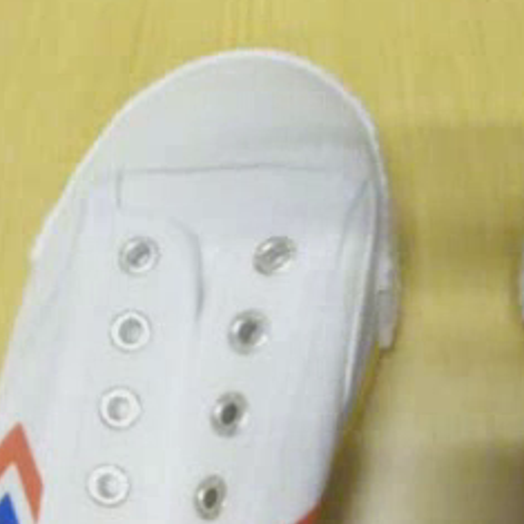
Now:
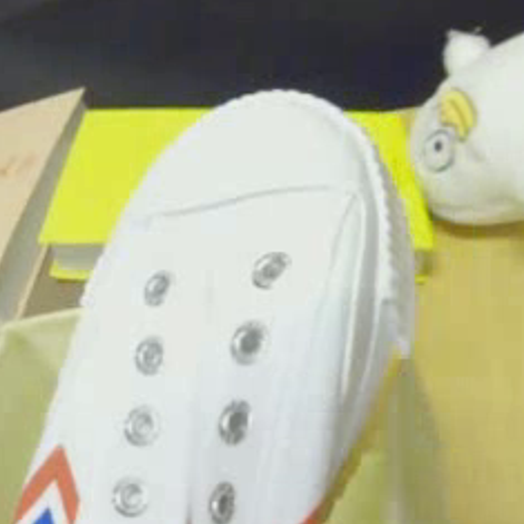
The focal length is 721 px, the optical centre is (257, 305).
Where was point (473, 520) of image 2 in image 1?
out of view
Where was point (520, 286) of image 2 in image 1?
out of view
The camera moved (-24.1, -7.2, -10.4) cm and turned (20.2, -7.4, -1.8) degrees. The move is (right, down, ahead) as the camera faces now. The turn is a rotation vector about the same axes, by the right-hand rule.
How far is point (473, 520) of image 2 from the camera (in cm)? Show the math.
In image 1: out of view, so can't triangulate
Depth by eye ≈ 35.4 cm
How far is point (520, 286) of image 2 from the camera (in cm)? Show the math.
In image 1: out of view, so can't triangulate
Depth by eye ≈ 45.9 cm
